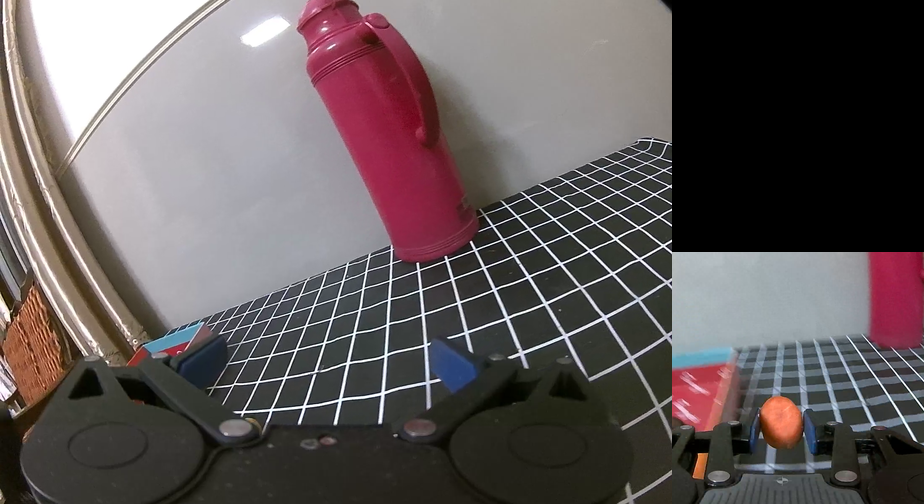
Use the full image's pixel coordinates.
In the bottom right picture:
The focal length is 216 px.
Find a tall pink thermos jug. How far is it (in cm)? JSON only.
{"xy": [897, 260], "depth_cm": 33.4}
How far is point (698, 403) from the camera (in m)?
0.30
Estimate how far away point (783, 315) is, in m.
0.51
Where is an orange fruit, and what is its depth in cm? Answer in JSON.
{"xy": [781, 426], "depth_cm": 11.9}
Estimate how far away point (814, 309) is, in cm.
49.7
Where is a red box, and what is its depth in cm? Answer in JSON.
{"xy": [690, 390], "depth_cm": 33.1}
